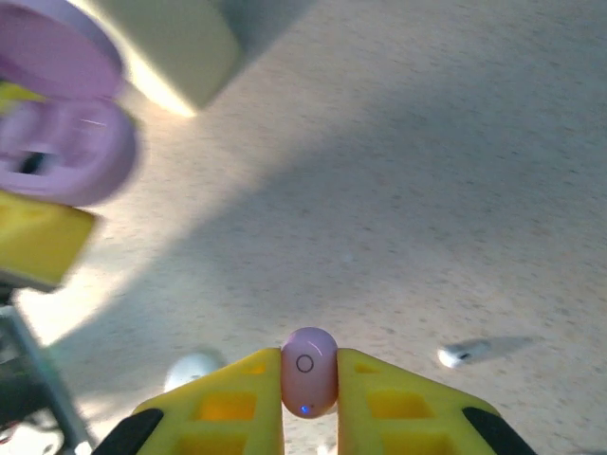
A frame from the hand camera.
**Next: point (187, 364) or point (75, 219), which is closer to the camera?
[A] point (187, 364)
[B] point (75, 219)**
[B]

**What distance is point (165, 316) from the camera at?
[A] 37.4 cm
[B] 18.6 cm**
[A]

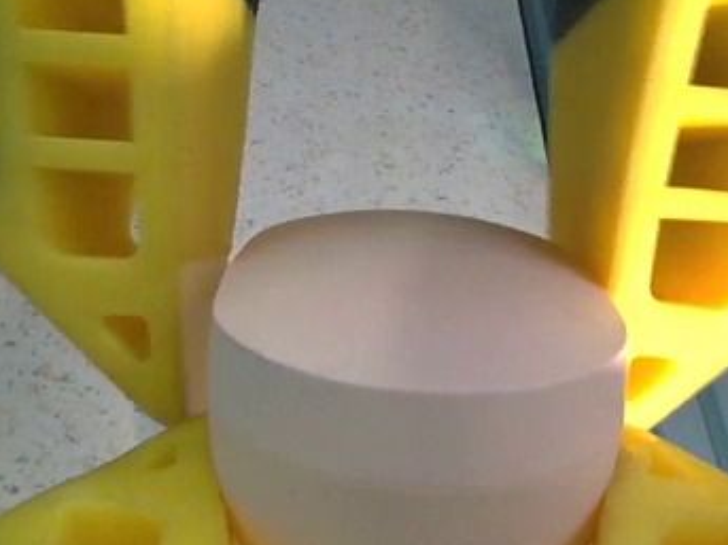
**Next: point (187, 459) or point (3, 346), which is closer to the camera?
[A] point (3, 346)
[B] point (187, 459)**
[B]

**What distance is point (344, 473) from the camera at?
[A] 9.6 cm
[B] 6.4 cm
[C] 4.3 cm**
[B]

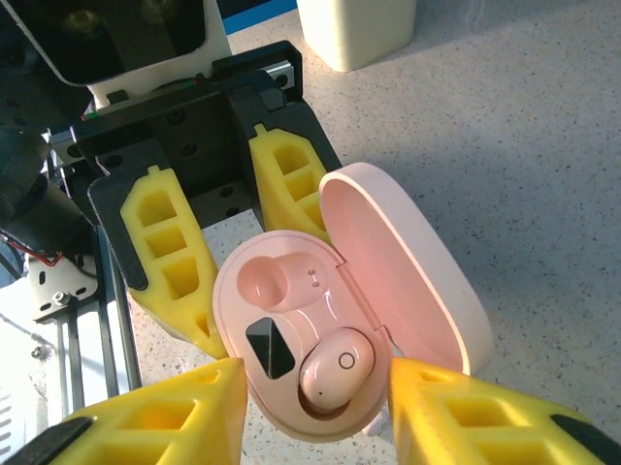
**Next: point (371, 218) or point (441, 218), which is closer to the camera?
[A] point (441, 218)
[B] point (371, 218)**
[B]

**What distance is point (93, 364) from the camera at?
[A] 4.7 cm
[B] 9.0 cm
[C] 33.0 cm
[D] 17.2 cm**
[C]

